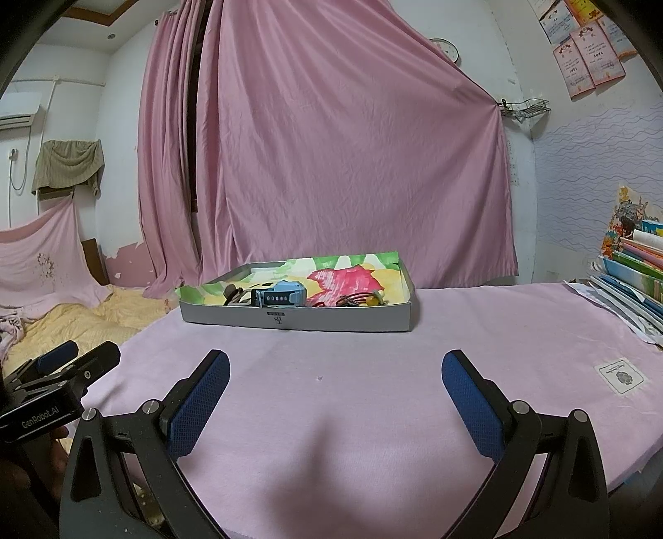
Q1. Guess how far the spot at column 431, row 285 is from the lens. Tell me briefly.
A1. Roughly 1.083 m.

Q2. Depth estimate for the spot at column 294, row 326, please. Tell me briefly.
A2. Maybe 0.313 m.

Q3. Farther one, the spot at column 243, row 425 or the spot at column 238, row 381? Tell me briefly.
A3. Farther: the spot at column 238, row 381

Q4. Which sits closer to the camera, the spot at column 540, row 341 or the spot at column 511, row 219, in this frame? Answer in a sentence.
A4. I'd say the spot at column 540, row 341.

